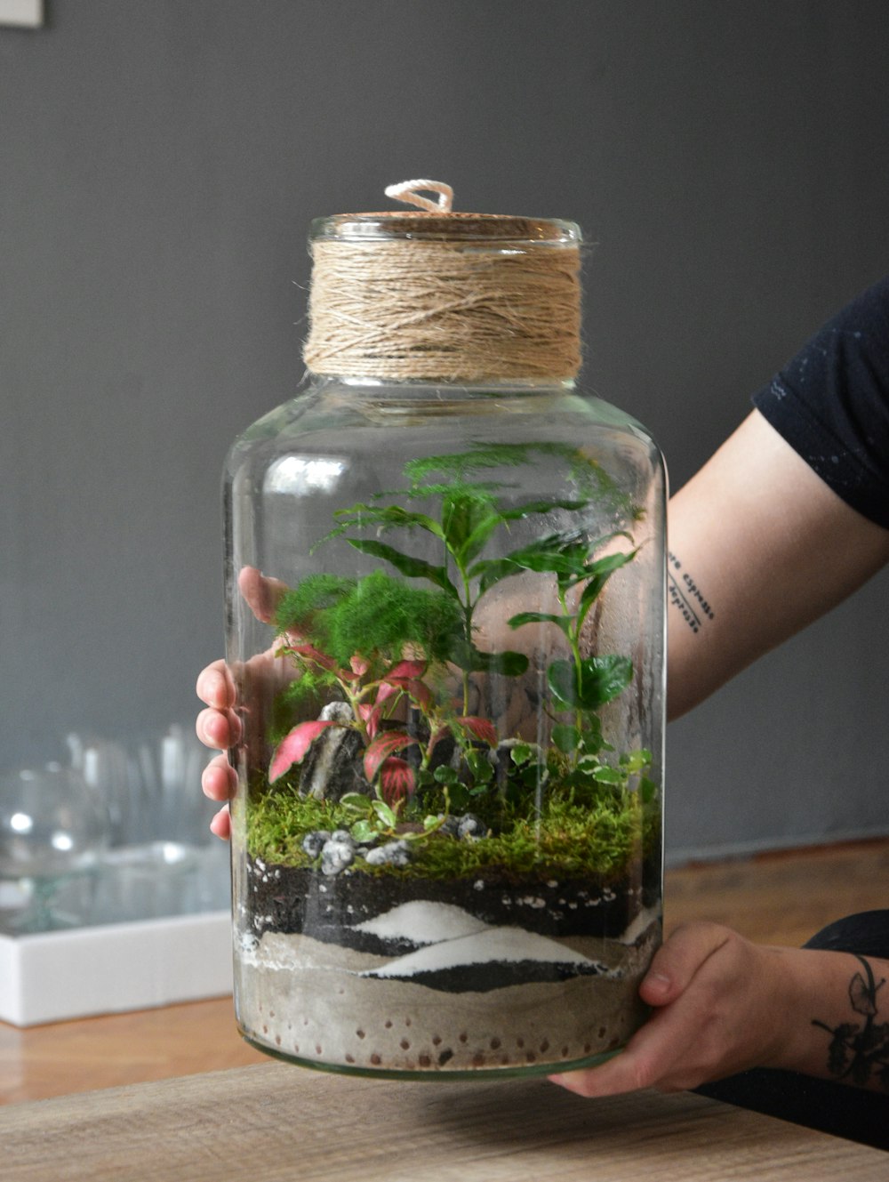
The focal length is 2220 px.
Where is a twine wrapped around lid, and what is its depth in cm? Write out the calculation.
Pixel: (444, 294)
Opposite edges: (311, 290), (578, 299)
Size in pixels = √((578 - 311)² + (299 - 290)²) = 267 px
True size ≈ 11.1 cm
Distance = focal length × true size / size in pixels = 2220 × 11.1 / 267 = 92.3 cm
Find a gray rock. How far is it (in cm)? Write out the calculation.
Pixel: (333, 758)
Opposite edges: (328, 800), (343, 703)
Size in pixels = √((343 - 328)² + (800 - 703)²) = 98 px
True size ≈ 4.0 cm
Distance = focal length × true size / size in pixels = 2220 × 4.0 / 98 = 90.6 cm
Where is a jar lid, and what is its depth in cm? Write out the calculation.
Pixel: (444, 229)
Opposite edges: (311, 226), (580, 233)
Size in pixels = √((580 - 311)² + (233 - 226)²) = 269 px
True size ≈ 11.2 cm
Distance = focal length × true size / size in pixels = 2220 × 11.2 / 269 = 92.4 cm
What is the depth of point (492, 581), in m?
0.914
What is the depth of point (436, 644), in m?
0.897
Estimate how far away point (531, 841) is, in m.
0.895
